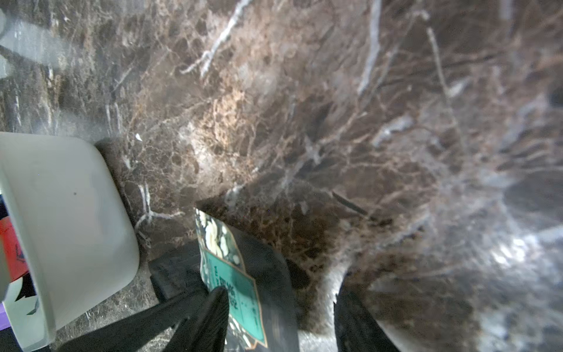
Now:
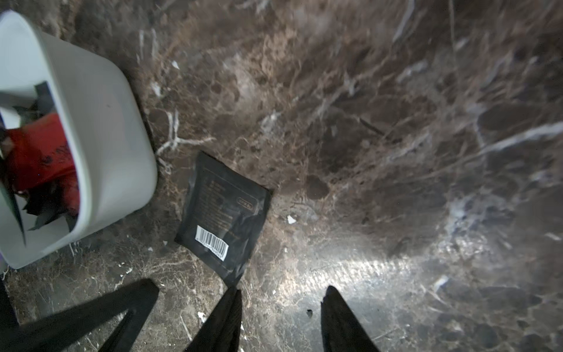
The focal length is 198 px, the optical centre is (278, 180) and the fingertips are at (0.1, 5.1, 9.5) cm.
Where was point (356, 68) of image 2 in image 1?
[318, 131]
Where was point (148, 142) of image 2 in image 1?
[126, 217]
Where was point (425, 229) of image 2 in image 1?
[446, 345]
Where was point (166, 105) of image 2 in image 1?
[136, 178]
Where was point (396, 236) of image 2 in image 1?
[406, 347]
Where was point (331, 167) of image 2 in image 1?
[308, 251]
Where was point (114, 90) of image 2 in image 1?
[85, 172]
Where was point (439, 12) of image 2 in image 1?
[416, 48]
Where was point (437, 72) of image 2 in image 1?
[427, 129]
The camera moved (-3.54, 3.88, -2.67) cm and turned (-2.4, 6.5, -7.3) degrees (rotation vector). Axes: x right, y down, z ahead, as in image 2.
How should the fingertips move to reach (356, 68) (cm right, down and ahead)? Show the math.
Match in image 1: (318, 131)
Lens distortion: small, but non-square pixels can throw off triangulation
Depth ≈ 11.6 cm
Right of the camera ≈ 4.6 cm
Down from the camera ≈ -6.1 cm
Offset = (right, down, depth) - fingertips = (4.6, -6.1, 11.6) - (0.1, 5.1, 9.5) = (4.5, -11.2, 2.1) cm
If I closed now, would that point be between the fingertips? no
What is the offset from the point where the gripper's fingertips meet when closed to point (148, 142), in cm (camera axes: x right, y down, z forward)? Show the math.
Match in image 1: (126, 217)
Lens distortion: small
Without the rotation = (126, 217) rotated by (2.4, -6.5, 7.3) degrees = (84, 189)
Disparity in x = 84 - 148 = -64 px
Pixels from centre = 84 - 278 = -194 px
Depth = (focal length * move right - pixels from centre * move ahead) / disparity = (198 * (-3.54) - (-194) * (-2.67)) / (-64) = (-700.92 - 517.98) / (-64) = -1218.9 / (-64) = 19.0 cm
Right of the camera ≈ -12.5 cm
Down from the camera ≈ -3.4 cm
Offset = (right, down, depth) - fingertips = (-12.5, -3.4, 19.0) - (0.1, 5.1, 9.5) = (-12.6, -8.5, 9.5) cm
If I closed now, would that point be between the fingertips? no
